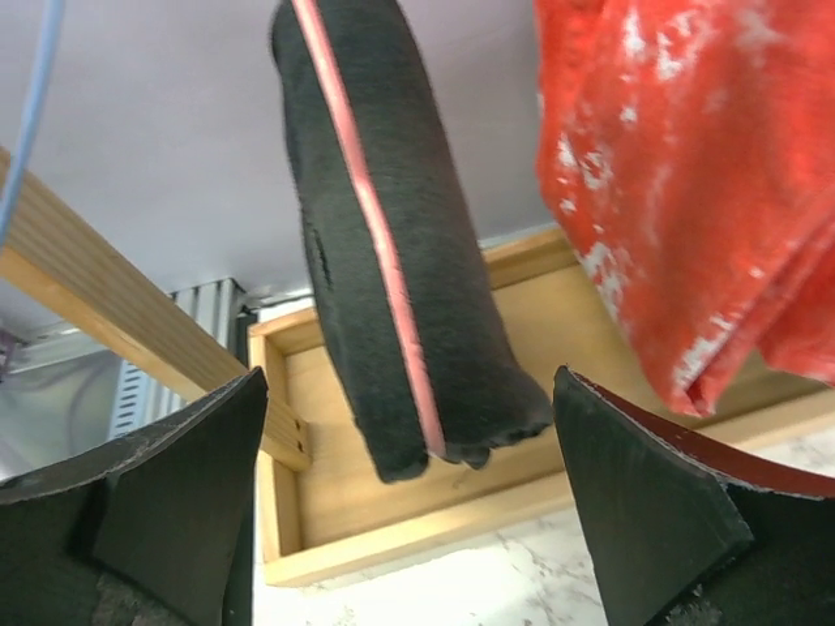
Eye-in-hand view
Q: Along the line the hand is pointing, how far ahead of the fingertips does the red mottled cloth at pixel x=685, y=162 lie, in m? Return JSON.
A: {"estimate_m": 0.123}
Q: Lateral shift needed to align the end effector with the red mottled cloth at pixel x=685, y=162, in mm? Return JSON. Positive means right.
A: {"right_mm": 128}
